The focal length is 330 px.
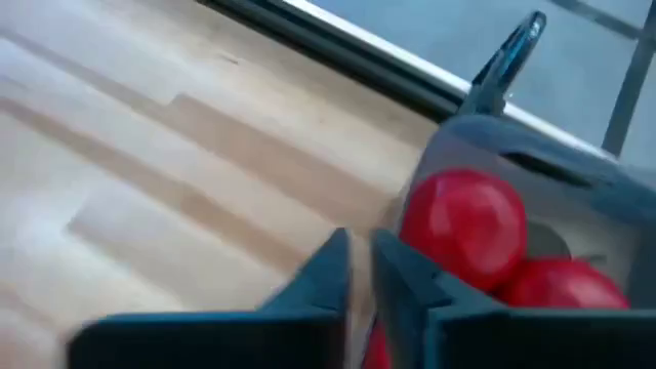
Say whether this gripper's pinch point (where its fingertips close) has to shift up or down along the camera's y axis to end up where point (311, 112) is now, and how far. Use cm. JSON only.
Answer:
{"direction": "up", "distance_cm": 7.0}

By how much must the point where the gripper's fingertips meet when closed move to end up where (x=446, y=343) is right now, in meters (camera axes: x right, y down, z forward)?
(0.008, 0.008, -0.055)

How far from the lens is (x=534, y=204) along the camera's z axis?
214 mm

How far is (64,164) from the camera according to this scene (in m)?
0.214

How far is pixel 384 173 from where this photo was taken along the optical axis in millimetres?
226

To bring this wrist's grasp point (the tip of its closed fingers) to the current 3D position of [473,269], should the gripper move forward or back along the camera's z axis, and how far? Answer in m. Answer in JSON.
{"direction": "forward", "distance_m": 0.034}

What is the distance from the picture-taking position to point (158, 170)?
0.712 ft

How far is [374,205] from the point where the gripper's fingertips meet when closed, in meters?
0.112

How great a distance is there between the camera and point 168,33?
0.244m

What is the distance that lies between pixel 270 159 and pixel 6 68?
0.195 m

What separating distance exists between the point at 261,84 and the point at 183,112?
0.187 feet

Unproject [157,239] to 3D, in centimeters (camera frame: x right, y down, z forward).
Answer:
(-11.0, 3.3, 20.6)

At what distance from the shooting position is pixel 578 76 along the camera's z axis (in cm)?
132.3

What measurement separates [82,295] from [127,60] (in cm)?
16.0

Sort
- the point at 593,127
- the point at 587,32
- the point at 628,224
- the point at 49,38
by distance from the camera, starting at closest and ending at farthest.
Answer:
the point at 628,224 → the point at 49,38 → the point at 593,127 → the point at 587,32

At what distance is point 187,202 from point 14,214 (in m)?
0.104

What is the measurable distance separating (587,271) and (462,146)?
0.082 m

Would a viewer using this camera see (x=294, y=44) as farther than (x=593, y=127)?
No

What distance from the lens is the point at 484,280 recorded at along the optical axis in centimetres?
14.4

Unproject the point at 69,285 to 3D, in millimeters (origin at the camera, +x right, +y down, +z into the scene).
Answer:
(-158, 59, 195)

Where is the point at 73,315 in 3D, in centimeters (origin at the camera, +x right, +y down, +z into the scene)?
(-15.2, 7.5, 19.1)

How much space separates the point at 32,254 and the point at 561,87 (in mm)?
1599

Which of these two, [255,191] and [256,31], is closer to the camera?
[255,191]

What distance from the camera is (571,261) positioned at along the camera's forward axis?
15.8cm

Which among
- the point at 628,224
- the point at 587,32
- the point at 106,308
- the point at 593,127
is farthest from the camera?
the point at 587,32

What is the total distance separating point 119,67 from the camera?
235 mm
